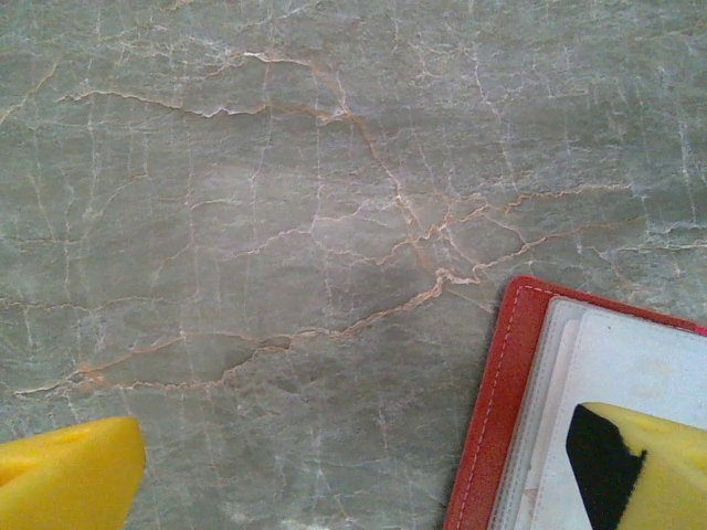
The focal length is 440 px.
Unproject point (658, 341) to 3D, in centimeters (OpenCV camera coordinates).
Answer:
(9.3, 2.3, 12.9)

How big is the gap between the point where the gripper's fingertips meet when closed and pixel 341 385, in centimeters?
4.9

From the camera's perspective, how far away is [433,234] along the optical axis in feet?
0.474

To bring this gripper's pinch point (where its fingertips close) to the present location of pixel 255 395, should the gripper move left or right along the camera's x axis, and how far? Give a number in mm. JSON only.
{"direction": "left", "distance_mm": 32}

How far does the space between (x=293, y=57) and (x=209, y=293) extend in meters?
0.087

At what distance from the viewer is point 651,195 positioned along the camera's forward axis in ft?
0.464

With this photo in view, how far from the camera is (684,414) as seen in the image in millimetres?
127

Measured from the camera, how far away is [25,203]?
6.05 inches

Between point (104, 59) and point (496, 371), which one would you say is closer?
point (496, 371)

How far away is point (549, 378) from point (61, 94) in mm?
193

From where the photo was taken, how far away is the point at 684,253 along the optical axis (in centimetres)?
13.9

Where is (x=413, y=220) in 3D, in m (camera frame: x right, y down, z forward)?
(0.022, -0.015, 0.145)

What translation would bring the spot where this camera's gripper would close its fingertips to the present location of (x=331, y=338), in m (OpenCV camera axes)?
(-0.007, -0.011, 0.050)

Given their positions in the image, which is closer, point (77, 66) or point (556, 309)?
point (556, 309)

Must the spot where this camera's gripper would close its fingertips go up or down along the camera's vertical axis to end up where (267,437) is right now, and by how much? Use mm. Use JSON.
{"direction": "down", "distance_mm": 22}

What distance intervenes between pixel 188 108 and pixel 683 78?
168mm

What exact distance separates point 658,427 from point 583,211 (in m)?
0.083

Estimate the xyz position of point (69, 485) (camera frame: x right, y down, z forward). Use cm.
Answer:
(-4.7, 3.7, 7.2)

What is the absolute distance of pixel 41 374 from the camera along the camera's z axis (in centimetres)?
14.9

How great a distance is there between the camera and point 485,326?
0.141 metres

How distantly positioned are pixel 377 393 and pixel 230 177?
8.8 cm

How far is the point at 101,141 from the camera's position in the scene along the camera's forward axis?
0.154 meters

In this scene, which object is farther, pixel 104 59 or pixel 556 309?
pixel 104 59

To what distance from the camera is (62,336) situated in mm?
149
